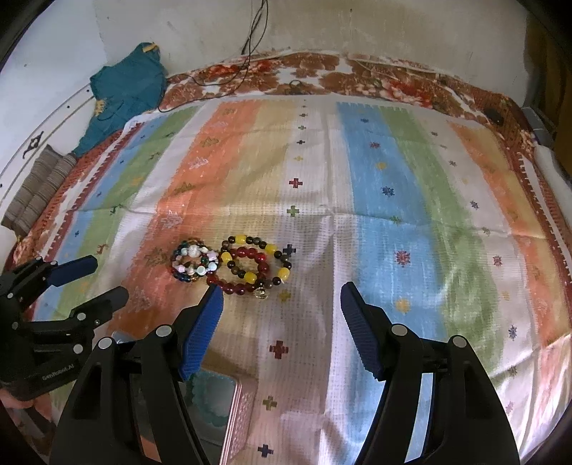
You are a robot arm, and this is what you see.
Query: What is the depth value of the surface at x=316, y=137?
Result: Roughly 39.0 cm
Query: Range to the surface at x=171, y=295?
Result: Roughly 24.2 cm
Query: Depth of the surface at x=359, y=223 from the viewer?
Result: Roughly 27.1 cm
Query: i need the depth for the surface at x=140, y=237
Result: Roughly 29.3 cm
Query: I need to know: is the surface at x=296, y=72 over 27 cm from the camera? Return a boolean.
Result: True
